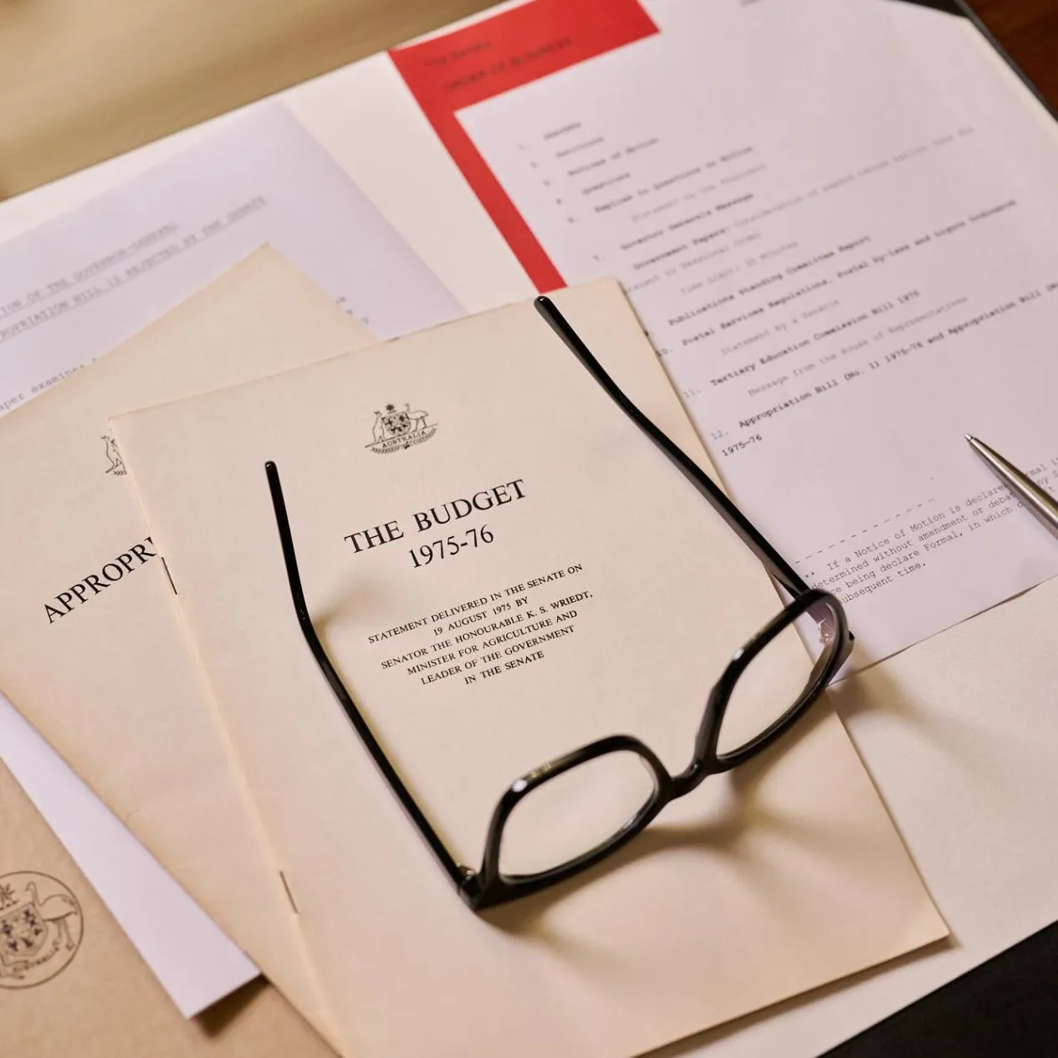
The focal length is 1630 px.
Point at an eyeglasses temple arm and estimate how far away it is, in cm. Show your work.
Location: (344, 694)
Edge pixels: (264, 466), (458, 885)
Apparent size = sqrt((458 - 264)^2 + (885 - 466)^2) = 462 px
Actual size ≈ 13.9 cm
Depth = focal length * actual size / apparent size = 1630 * 13.9 / 462 = 49.0 cm
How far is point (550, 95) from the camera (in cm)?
62.5
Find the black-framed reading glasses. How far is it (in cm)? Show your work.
Location: (615, 763)
Edge pixels: (430, 847), (802, 581)
Apparent size = sqrt((802 - 430)^2 + (847 - 581)^2) = 457 px
Actual size ≈ 13.6 cm
Depth = focal length * actual size / apparent size = 1630 * 13.6 / 457 = 48.5 cm
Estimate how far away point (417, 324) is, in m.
0.574
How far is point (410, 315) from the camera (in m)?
0.575
